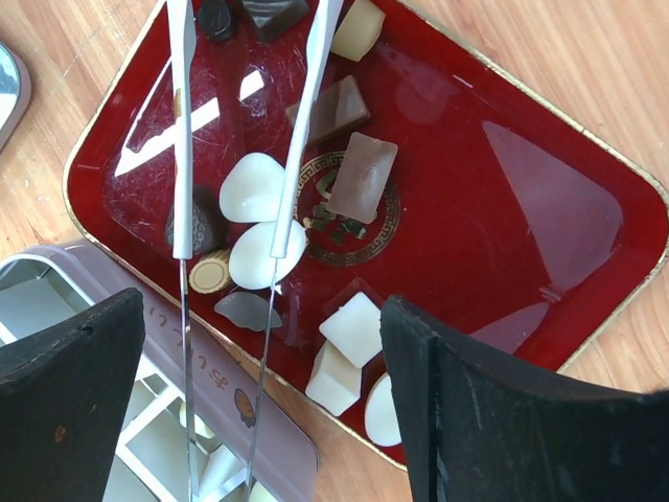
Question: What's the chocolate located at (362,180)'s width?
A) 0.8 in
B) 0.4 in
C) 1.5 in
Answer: A

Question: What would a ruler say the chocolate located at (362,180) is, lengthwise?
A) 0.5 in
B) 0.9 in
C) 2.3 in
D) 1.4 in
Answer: D

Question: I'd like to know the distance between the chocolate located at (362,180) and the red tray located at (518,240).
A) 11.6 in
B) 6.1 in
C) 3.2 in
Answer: C

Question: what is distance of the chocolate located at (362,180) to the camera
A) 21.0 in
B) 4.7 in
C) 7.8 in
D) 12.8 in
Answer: C

